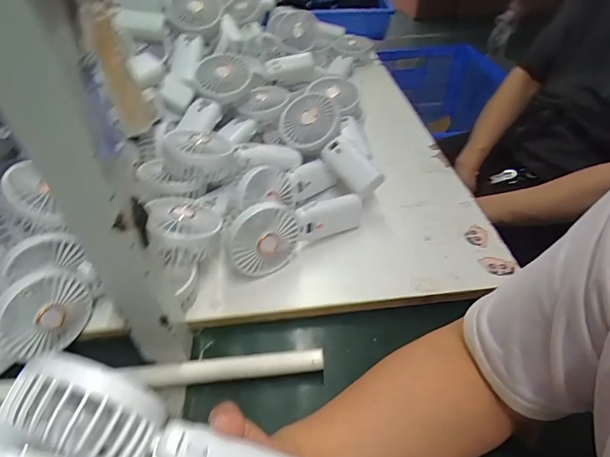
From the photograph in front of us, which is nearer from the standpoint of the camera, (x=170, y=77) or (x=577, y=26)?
(x=170, y=77)

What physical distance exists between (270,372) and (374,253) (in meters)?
0.194

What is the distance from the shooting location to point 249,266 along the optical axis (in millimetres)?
451

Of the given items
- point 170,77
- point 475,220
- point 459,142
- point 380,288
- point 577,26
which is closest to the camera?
point 380,288

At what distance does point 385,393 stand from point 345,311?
13.4cm

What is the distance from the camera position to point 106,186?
24.2 centimetres

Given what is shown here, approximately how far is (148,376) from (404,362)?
243 mm

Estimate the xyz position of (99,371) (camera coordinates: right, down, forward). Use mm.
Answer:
(-114, 80, 217)

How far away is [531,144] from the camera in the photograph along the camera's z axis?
2.663ft

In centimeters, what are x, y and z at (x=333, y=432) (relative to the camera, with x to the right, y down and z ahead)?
(2.2, 16.0, 31.1)

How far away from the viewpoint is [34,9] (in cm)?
17.4

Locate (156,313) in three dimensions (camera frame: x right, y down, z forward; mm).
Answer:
(-129, 74, 338)

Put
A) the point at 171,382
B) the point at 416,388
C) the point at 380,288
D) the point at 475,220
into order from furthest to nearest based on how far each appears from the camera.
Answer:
the point at 475,220 → the point at 380,288 → the point at 171,382 → the point at 416,388

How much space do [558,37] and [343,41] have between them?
0.466 m

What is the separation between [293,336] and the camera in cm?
45.0

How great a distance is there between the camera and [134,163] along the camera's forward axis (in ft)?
1.809

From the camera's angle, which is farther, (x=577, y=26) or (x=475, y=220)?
(x=577, y=26)

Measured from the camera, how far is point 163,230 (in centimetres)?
39.6

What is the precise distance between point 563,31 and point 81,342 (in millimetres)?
1075

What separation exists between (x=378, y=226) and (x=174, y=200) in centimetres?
26.3

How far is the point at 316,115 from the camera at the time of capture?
0.568m

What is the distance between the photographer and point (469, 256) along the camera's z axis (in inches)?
19.41
